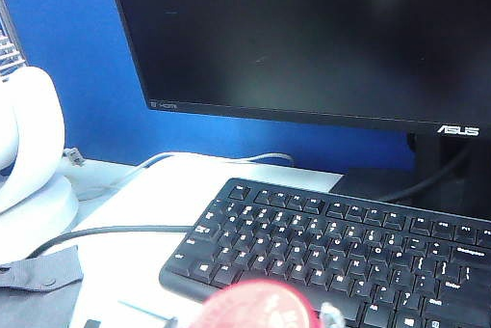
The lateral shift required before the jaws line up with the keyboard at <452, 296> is 0.13 m to the right.
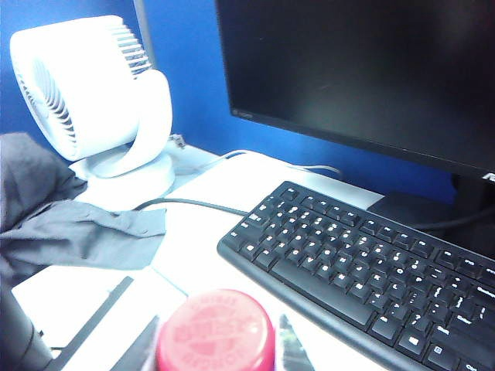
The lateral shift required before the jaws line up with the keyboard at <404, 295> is 0.15 m to the right.
